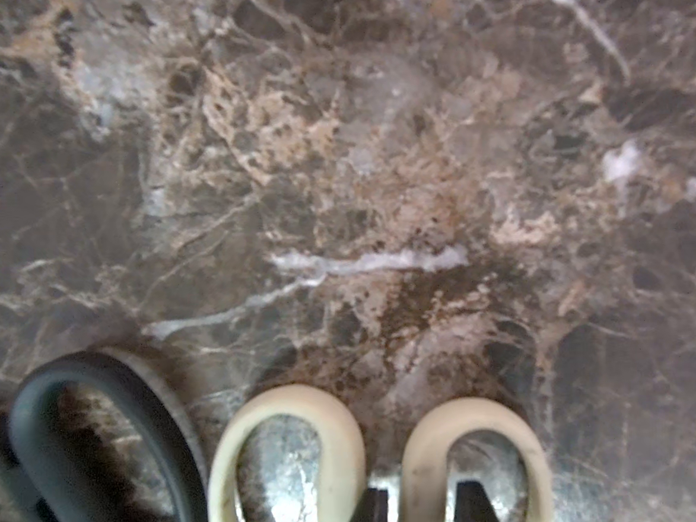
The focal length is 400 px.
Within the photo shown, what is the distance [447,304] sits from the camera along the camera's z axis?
0.313ft

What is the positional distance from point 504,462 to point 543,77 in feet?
0.292

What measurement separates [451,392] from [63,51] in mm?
118

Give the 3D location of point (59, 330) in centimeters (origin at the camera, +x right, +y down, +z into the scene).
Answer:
(-7.2, 1.7, 11.4)

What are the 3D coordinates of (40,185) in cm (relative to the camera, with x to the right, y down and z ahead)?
(-7.2, -1.6, 11.0)

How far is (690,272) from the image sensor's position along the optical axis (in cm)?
8.4

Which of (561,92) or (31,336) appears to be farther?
(31,336)

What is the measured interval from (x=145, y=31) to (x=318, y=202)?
52 mm

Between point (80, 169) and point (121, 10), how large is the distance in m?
0.035

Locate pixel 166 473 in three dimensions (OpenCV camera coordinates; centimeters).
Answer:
(-4.2, 4.7, 10.1)

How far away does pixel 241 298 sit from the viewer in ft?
0.343

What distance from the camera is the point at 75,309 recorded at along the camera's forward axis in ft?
0.370

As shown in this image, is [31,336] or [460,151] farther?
[31,336]

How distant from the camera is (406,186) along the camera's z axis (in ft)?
0.310

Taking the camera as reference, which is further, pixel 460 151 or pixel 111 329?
pixel 111 329

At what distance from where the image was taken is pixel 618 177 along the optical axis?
0.085m

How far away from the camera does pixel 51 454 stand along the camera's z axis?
0.356 ft

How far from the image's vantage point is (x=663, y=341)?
87 mm

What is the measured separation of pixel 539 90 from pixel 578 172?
20mm

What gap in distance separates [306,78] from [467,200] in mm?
45

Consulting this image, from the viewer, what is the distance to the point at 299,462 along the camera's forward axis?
0.351ft
